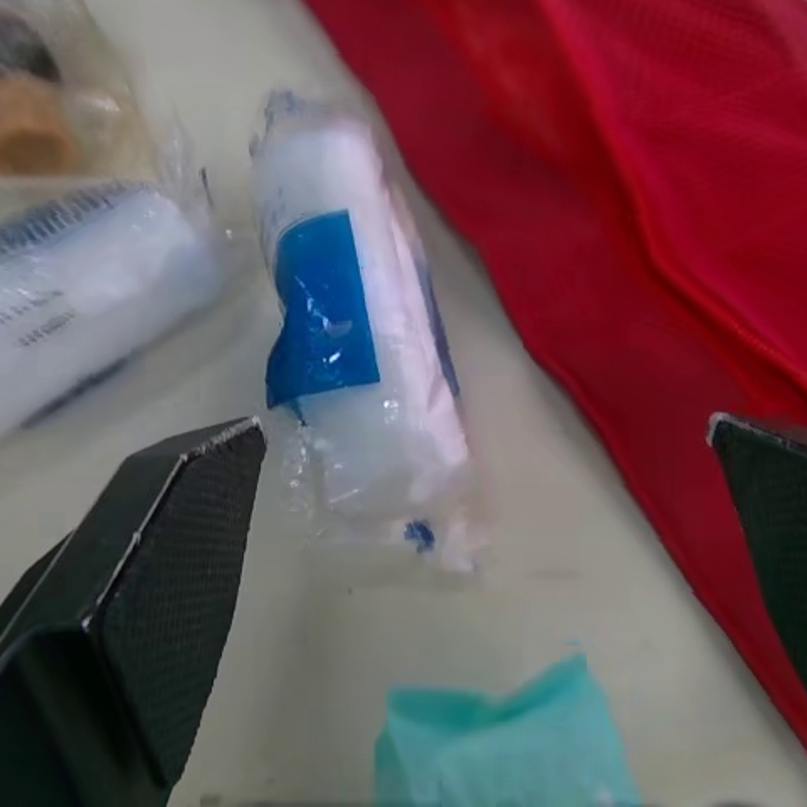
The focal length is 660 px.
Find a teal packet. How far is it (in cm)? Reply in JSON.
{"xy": [508, 747], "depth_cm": 10.1}
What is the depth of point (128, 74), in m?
0.18
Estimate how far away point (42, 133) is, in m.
0.15
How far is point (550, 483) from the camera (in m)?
0.15
